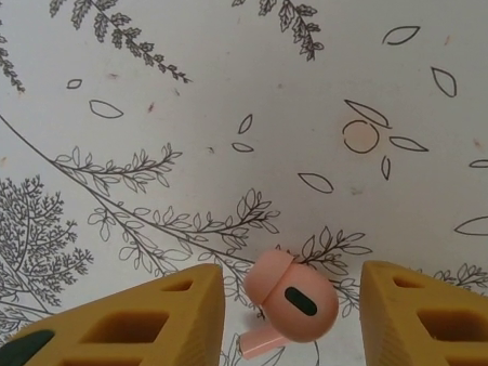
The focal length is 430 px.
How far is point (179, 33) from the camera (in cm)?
9.0
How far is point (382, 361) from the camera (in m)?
0.075
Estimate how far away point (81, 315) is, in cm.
6.9
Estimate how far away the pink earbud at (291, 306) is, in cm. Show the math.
Actual size ~ 1.9 cm
Opposite edges: (255, 303), (338, 310)
Size in the image = sqrt((338 - 255)**2 + (310 - 303)**2) = 83 px
Depth = focal length * actual size / size in the image = 430 * 1.9 / 83 = 9.8 cm
